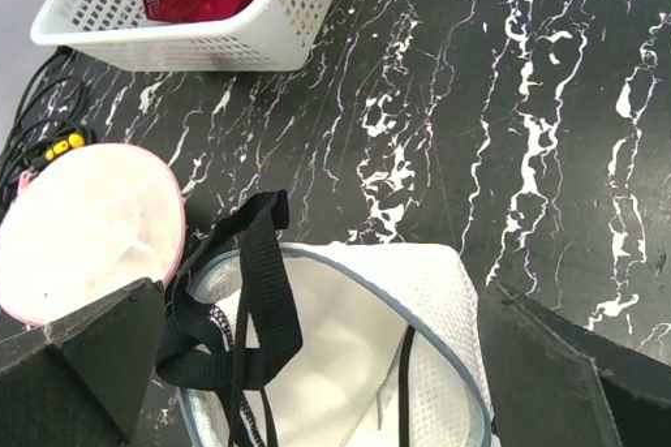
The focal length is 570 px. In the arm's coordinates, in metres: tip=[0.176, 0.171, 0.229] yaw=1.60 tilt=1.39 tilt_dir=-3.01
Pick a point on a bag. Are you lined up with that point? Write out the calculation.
Bag: pixel (339, 389)
Where the gripper would land, going straight down: (517, 417)
Error right in the image ≈ -0.089 m
Error up in the image ≈ 0.018 m
Image right, in the arm's axes = (cos(yaw), sin(yaw)) = (cos(1.60), sin(1.60)) = (-0.029, 1.000)
Image up, in the arm's axes = (-sin(yaw), cos(yaw)) = (-1.000, -0.029)
Move = error right × image right + error up × image up = -0.089 × (-0.029, 1.000) + 0.018 × (-1.000, -0.029) = (-0.015, -0.090) m
Target = tip + move = (0.176, 0.171) + (-0.015, -0.090) = (0.161, 0.081) m
Length of the move = √((-0.015)² + (-0.090)²) = 0.091 m
Lined up (within 0.02 m)? 0.091 ≥ 0.02, so no
